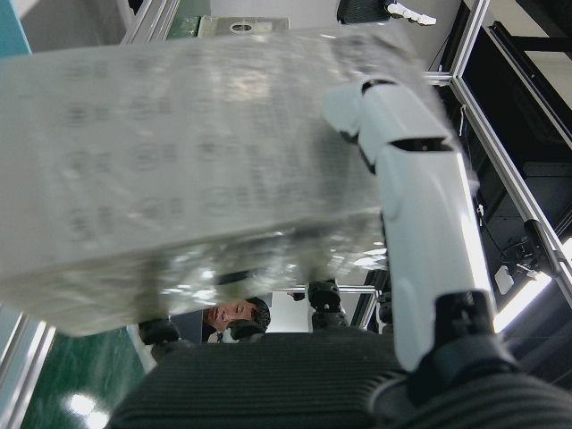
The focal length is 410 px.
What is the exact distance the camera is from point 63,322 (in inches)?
7.89

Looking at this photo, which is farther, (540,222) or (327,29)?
(540,222)

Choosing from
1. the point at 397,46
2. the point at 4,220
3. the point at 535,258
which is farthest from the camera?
the point at 535,258

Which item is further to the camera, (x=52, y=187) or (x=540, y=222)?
(x=540, y=222)

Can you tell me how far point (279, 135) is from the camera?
15.1 centimetres

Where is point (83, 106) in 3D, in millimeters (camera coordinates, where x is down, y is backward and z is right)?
(-44, -166, -82)

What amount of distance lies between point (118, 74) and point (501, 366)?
0.167 metres

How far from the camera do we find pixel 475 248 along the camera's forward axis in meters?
0.091

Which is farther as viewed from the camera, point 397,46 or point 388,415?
point 397,46

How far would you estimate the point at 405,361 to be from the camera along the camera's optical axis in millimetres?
89

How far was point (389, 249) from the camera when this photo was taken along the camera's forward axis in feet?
0.326

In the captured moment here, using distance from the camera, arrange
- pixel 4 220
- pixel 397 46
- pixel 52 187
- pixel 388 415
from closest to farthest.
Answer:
pixel 388 415 → pixel 4 220 → pixel 52 187 → pixel 397 46

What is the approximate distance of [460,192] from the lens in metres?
0.096

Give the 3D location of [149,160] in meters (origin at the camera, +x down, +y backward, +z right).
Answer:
(-0.020, -0.147, -0.049)

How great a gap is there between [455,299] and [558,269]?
0.868m

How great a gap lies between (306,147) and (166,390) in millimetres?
92

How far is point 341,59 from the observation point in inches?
6.67

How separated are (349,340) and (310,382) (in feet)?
0.067

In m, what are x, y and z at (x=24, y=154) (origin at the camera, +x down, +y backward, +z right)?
(-0.022, -0.145, -0.092)

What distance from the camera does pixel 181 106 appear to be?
0.154 m

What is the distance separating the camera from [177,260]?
142 millimetres

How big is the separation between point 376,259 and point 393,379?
106 mm
